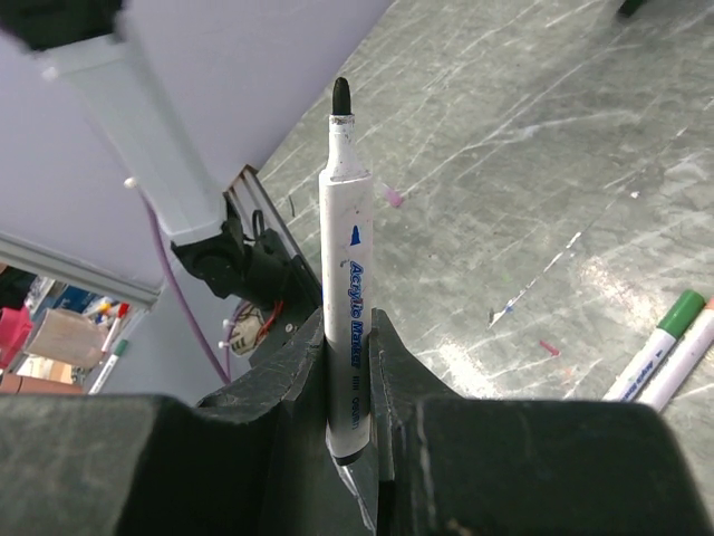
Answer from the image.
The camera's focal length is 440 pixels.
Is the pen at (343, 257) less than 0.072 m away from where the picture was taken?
no

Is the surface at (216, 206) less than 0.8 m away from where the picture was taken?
yes

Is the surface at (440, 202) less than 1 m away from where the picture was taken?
yes

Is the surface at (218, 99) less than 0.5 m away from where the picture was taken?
no

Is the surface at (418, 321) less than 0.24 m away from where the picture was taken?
no

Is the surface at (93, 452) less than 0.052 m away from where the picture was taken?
yes

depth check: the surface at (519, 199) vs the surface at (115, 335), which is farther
surface at (115, 335)

